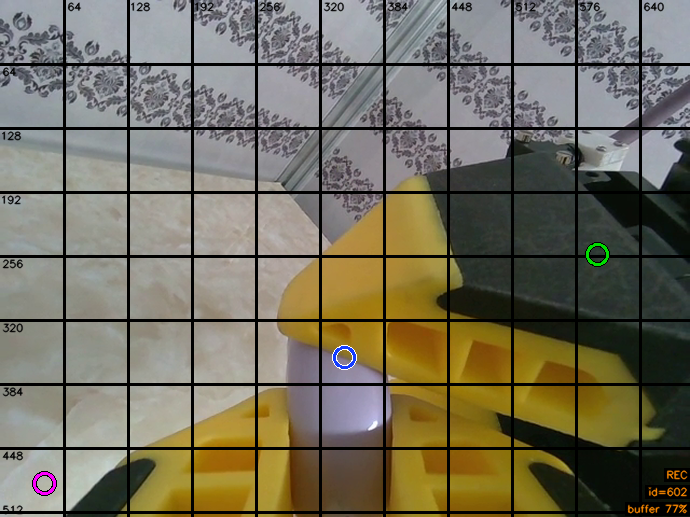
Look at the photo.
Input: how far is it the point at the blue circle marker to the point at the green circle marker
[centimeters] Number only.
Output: 4.5
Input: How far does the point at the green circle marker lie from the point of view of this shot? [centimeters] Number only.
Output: 6.4
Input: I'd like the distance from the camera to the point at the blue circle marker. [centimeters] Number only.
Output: 7.8
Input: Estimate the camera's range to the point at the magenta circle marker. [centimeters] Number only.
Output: 22.4
